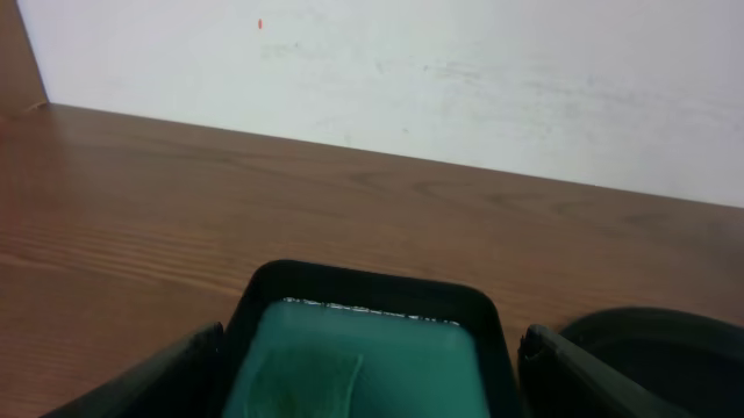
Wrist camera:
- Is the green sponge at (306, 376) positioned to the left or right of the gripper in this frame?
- Left.
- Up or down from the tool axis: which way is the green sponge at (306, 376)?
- Down.
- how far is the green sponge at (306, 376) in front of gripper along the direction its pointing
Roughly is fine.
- 10 centimeters.
